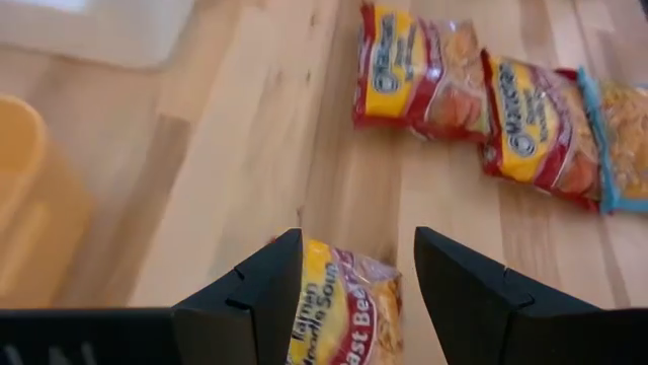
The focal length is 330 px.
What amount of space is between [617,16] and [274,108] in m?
0.47

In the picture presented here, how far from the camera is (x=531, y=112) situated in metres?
0.28

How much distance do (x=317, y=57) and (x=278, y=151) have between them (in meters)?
0.11

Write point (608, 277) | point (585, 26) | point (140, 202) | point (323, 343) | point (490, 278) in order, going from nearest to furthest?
point (490, 278)
point (323, 343)
point (140, 202)
point (608, 277)
point (585, 26)

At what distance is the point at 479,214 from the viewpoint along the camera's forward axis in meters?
0.27

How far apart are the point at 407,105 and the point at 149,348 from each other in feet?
0.86

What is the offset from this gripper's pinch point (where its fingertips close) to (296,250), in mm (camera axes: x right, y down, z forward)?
(-18, -1, -20)

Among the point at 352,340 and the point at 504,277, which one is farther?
the point at 352,340

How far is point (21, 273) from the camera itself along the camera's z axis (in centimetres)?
16.8

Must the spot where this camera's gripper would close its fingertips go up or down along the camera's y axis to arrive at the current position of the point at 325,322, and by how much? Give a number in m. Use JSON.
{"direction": "down", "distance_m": 0.055}

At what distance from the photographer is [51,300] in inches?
7.87

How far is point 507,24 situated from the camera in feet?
1.26

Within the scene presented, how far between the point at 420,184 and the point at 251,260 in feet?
0.72

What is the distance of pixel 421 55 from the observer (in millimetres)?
289

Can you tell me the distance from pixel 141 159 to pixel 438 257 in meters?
0.24

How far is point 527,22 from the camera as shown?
392mm

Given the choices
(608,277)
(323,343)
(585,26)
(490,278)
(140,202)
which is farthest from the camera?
(585,26)

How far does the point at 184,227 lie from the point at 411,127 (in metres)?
0.20

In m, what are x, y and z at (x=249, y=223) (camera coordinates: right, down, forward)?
(-0.056, 0.028, 0.240)

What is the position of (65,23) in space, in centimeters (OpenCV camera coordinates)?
(-22.8, -14.1, 28.3)

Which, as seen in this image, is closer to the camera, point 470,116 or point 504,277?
point 504,277

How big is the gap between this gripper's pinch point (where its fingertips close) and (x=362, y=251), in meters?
0.14

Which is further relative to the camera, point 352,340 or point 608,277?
point 608,277

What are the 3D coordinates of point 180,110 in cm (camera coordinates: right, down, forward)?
(-12.1, -6.3, 27.1)

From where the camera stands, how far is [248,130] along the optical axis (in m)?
0.27

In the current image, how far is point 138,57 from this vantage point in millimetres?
281

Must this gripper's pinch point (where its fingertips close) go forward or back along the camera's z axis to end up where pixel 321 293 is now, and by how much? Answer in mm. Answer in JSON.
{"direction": "forward", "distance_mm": 74}
